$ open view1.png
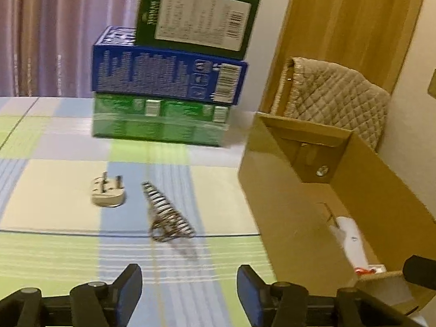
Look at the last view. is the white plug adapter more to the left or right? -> left
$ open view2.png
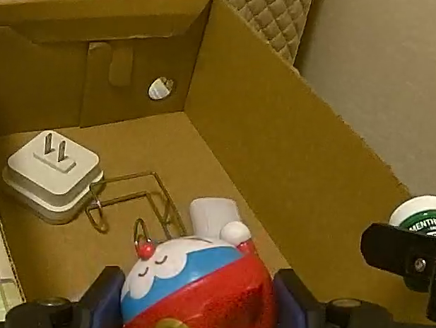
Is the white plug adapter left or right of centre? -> left
